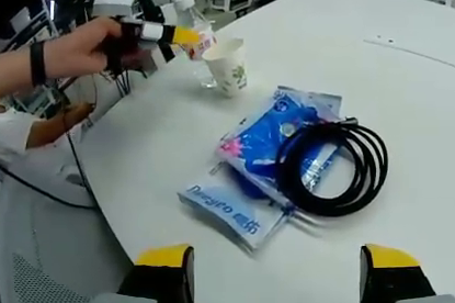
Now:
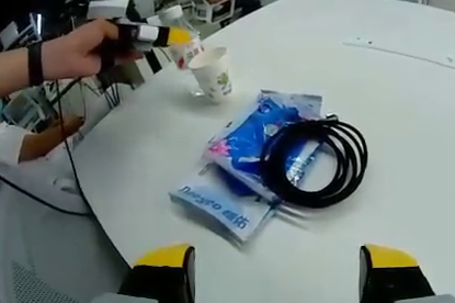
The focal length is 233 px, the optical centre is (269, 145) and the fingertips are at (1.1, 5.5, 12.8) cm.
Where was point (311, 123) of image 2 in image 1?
[330, 125]
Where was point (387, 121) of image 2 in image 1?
[407, 126]
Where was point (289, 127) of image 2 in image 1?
[307, 129]
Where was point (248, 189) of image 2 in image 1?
[261, 192]
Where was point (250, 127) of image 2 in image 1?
[265, 126]
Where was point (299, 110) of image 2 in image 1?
[318, 110]
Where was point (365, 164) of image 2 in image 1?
[385, 173]
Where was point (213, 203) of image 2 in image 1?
[223, 206]
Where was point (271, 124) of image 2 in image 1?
[288, 123]
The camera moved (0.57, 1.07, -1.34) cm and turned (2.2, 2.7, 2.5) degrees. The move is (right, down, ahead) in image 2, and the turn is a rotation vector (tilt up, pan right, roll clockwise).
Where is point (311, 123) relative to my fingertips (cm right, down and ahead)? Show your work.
Match in image 1: (330, 125)
Lens distortion: small
With the camera's turn undone = (330, 125) rotated by (-2.2, -2.7, -2.5) degrees = (318, 132)
Shift in y = 132 - 123 = 9 px, too small to triangulate
Estimated depth ≈ 26.8 cm
Right of the camera ≈ 5.0 cm
Down from the camera ≈ -2.5 cm
Offset = (right, down, depth) - fingertips = (5.0, -2.5, 26.8) - (1.1, 5.5, 12.8) = (3.9, -8.0, 14.0) cm
Between the fingers? no
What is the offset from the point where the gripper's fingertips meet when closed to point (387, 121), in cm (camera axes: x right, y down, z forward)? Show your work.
Match in image 1: (407, 126)
Lens distortion: too large to triangulate
Estimated depth ≈ 28.9 cm
Right of the camera ≈ 16.2 cm
Down from the camera ≈ -3.3 cm
Offset = (right, down, depth) - fingertips = (16.2, -3.3, 28.9) - (1.1, 5.5, 12.8) = (15.1, -8.8, 16.1) cm
Between the fingers? no
